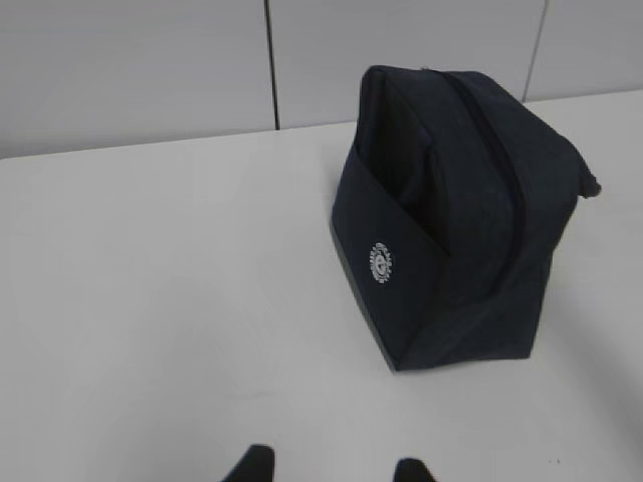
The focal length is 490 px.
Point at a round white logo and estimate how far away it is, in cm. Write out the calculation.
Pixel: (381, 261)
Edge pixels: (381, 243), (381, 283)
Span in the image = 283 - 243 = 40 px
True span ~ 3.2 cm
Distance from the camera = focal length * true span / span in the image = 490 * 3.2 / 40 = 39.2 cm
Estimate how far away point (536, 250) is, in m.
0.334
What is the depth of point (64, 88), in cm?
61.3
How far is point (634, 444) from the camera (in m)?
0.352
